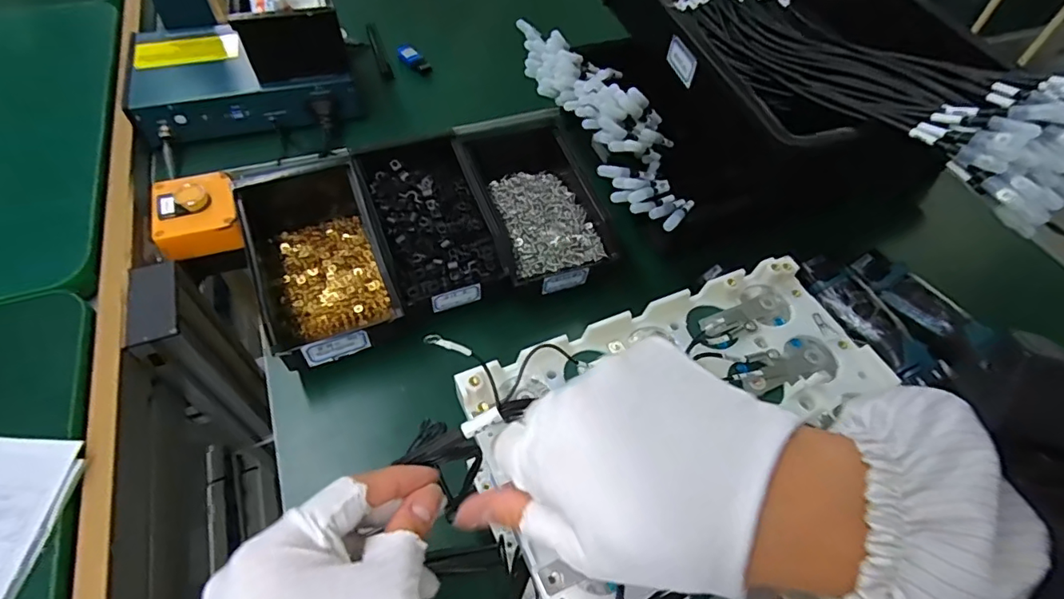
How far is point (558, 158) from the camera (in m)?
0.499
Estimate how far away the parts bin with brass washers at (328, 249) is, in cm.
48.1
